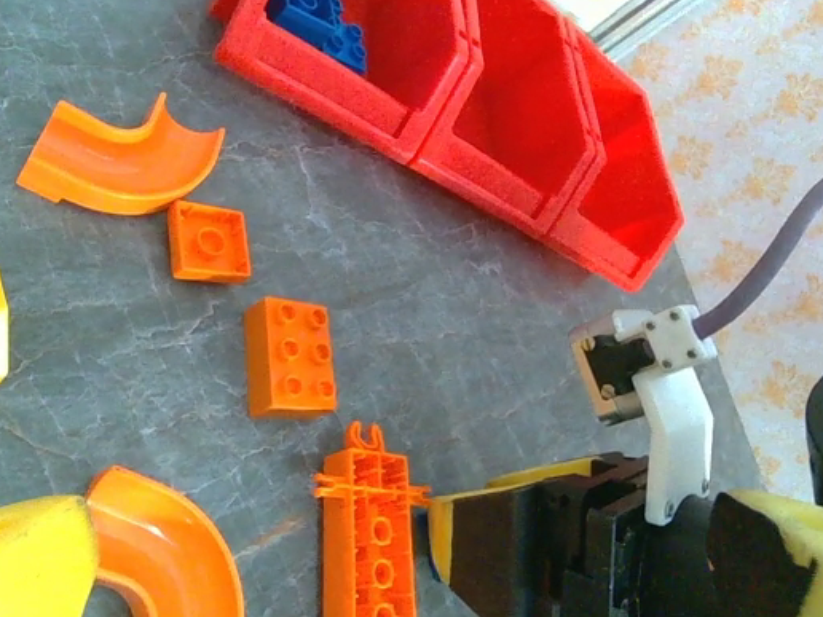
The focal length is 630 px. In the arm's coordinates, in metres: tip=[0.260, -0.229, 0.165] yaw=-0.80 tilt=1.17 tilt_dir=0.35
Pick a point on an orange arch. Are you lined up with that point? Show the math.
Orange arch: pixel (168, 573)
Going straight down, the gripper lands at: (60, 600)
Error right in the image ≈ 0.027 m
Error up in the image ≈ 0.009 m
Image right, in the arm's axes = (cos(yaw), sin(yaw)) = (cos(-0.80), sin(-0.80)) = (0.697, -0.717)
Image up, in the arm's axes = (-sin(yaw), cos(yaw)) = (0.717, 0.697)
Move = error right × image right + error up × image up = 0.027 × (0.697, -0.717) + 0.009 × (0.717, 0.697) = (0.025, -0.013) m
Target = tip + move = (0.260, -0.229) + (0.025, -0.013) = (0.285, -0.242) m
Length of the move = √(0.025² + (-0.013)²) = 0.028 m
Lined up (within 0.02 m)? 0.028 ≥ 0.02, so no
